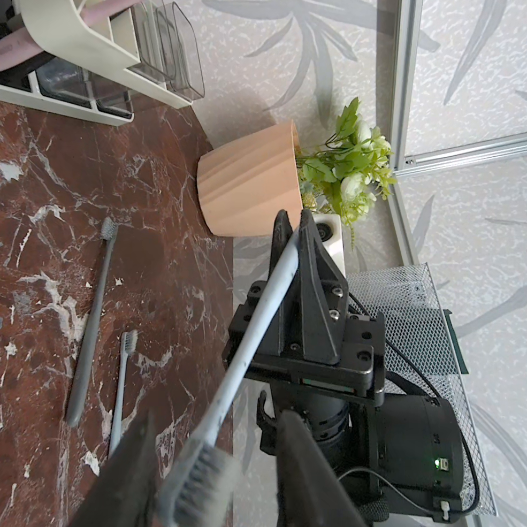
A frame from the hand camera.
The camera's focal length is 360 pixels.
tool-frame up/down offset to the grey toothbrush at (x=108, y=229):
Down 8.3 centimetres.
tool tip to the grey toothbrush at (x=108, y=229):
30.8 centimetres.
